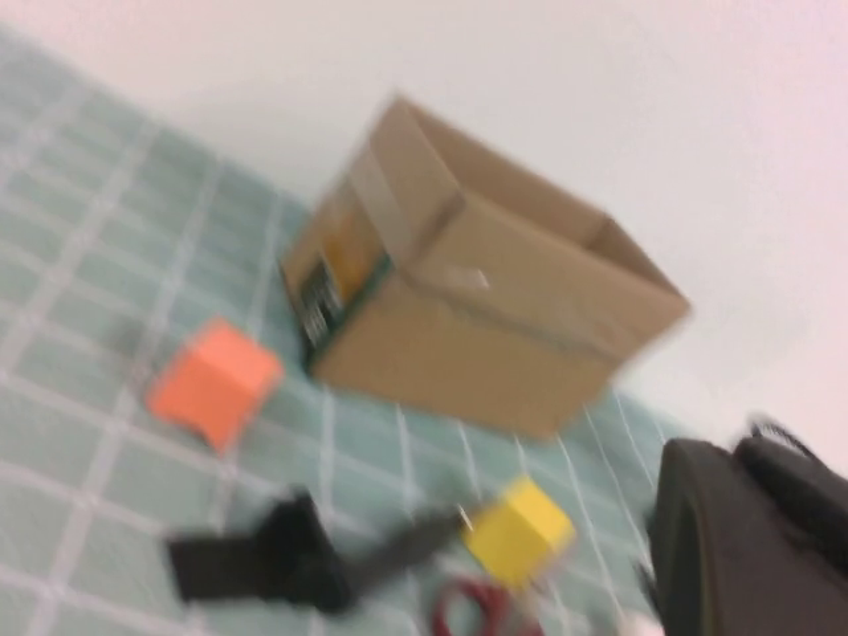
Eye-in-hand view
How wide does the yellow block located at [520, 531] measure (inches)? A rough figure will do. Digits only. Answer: 2
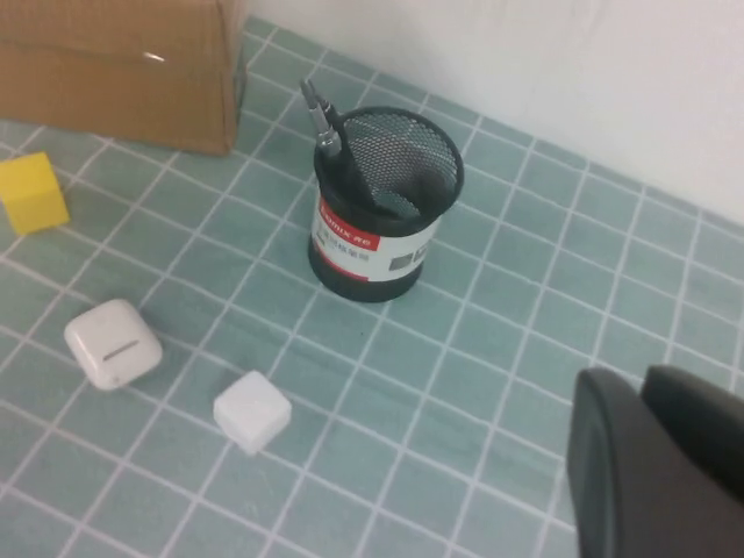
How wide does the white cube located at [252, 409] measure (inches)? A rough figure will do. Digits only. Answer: 2
